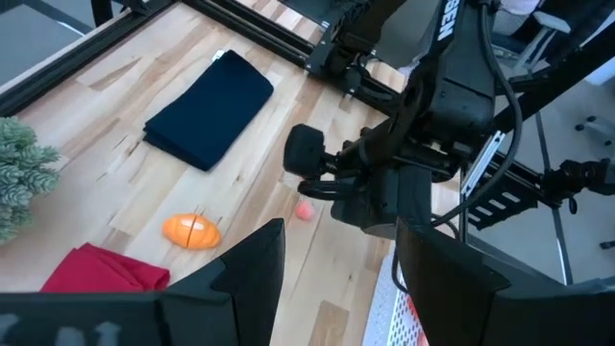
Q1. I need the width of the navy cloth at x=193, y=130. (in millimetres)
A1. 120 millimetres.

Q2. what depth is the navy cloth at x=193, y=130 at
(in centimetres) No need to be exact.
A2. 50 centimetres.

